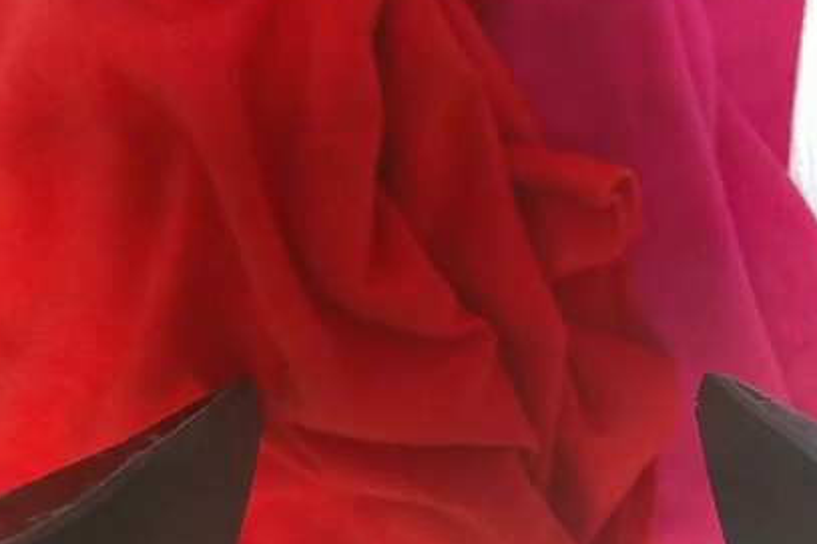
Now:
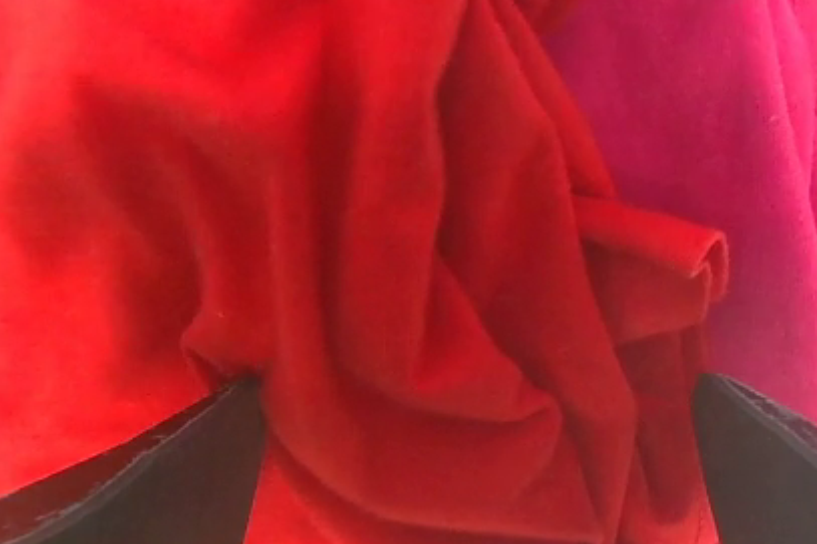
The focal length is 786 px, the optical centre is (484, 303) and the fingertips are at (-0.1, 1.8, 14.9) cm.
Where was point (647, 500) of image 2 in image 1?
[578, 415]
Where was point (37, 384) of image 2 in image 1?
[35, 325]
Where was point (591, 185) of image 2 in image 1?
[519, 133]
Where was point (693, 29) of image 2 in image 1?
out of view
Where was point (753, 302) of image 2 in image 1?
[671, 244]
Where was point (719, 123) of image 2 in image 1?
[633, 83]
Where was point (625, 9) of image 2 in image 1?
out of view
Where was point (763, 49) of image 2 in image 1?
[664, 13]
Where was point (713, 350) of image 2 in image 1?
[636, 285]
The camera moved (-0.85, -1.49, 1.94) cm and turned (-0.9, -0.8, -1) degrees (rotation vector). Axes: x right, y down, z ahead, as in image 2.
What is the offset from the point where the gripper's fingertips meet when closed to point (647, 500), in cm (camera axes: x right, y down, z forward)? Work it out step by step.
Match in image 1: (578, 415)
Lens distortion: small
Without the rotation = (578, 415) rotated by (0.9, 0.8, 1) degrees = (587, 404)
Parallax in y = 404 − 500 = -96 px
Pixels from centre = 404 − 303 = 101 px
Depth = (focal length × move down − pixels from centre × move ahead) / parallax = (786 × (-1.49) − 101 × 1.94) / (-96) = (-1171.14 − 195.94) / (-96) = -1367.08 / (-96) = 14.2 cm
Right of the camera = (x − centre x) × depth / focal length = (647 − 484) × 14.2 / 786 = 2.9 cm
Down from the camera = (y − centre y) × depth / focal length = (500 − 303) × 14.2 / 786 = 3.6 cm
From the fingertips = (right, down, depth) − fingertips = (2.9, 3.6, 14.2) − (-0.1, 1.8, 14.9) = (3.0, 1.8, -0.7) cm
Is that point where the fingertips would close? maybe
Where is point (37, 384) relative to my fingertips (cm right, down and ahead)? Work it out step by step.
Match in image 1: (35, 325)
Lens distortion: small
Without the rotation = (35, 325) rotated by (0.9, 0.8, 1) degrees = (49, 305)
Parallax in y = 305 − 384 = -79 px
Pixels from centre = 305 − 303 = 2 px
Depth = (focal length × move down − pixels from centre × move ahead) / parallax = (786 × (-1.49) − 2 × 1.94) / (-79) = (-1171.14 − 3.88) / (-79) = -1175.02 / (-79) = 14.9 cm
Right of the camera = (x − centre x) × depth / focal length = (37 − 484) × 14.9 / 786 = -8.5 cm
Down from the camera = (y − centre y) × depth / focal length = (384 − 303) × 14.9 / 786 = 1.5 cm
From the fingertips = (right, down, depth) − fingertips = (-8.5, 1.5, 14.9) − (-0.1, 1.8, 14.9) = (-8.4, -0.3, 0.0) cm
Is that point where the fingertips would close? no
